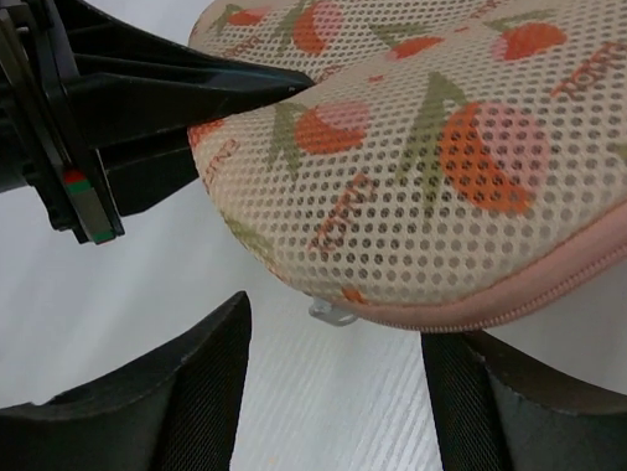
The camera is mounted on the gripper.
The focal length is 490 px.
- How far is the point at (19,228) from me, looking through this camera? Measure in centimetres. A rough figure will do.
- I'd say 44 cm.
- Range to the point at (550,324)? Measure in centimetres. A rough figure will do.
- Depth: 19 cm.
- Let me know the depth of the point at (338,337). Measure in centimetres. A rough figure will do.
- Close to 24 cm.
